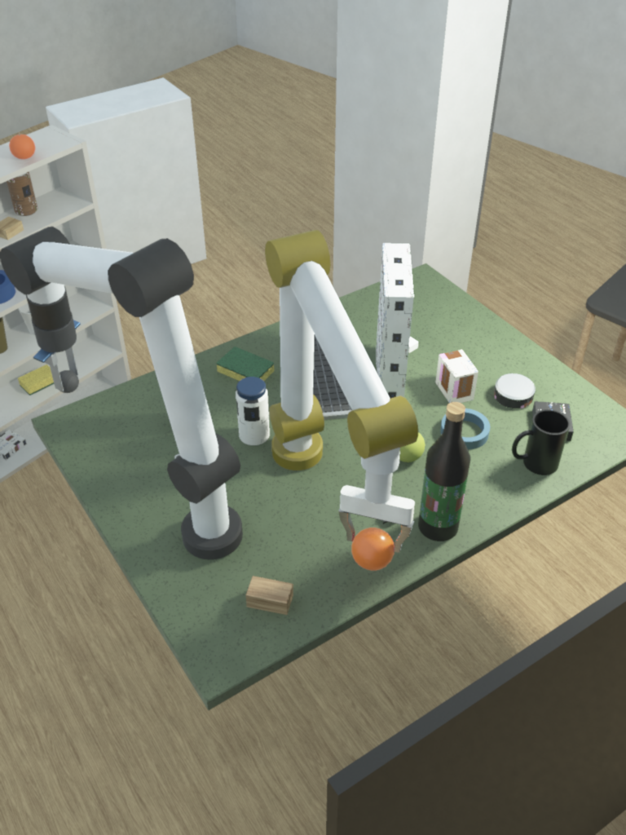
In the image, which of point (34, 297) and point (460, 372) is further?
point (460, 372)

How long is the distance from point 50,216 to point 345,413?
119.6 cm

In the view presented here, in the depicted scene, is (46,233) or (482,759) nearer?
(482,759)

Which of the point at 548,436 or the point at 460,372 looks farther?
the point at 460,372

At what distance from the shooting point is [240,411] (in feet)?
5.669

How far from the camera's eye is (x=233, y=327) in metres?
3.369

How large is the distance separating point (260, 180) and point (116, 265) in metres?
3.139

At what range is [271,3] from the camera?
516.2 centimetres

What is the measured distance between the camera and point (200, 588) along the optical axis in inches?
60.25

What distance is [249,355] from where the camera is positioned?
196.3 centimetres

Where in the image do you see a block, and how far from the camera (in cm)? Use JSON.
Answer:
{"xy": [269, 595], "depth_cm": 147.6}

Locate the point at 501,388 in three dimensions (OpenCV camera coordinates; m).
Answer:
(0.406, -0.062, 1.865)

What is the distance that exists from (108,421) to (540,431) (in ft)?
2.913

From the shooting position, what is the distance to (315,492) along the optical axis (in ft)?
5.557

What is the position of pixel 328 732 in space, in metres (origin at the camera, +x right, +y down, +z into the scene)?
(0.040, 0.786, 2.161)

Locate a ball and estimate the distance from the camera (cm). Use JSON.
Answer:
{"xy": [68, 381], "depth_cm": 168.6}

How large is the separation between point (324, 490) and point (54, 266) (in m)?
0.662

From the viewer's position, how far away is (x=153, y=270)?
4.040ft

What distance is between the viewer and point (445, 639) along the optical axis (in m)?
2.354
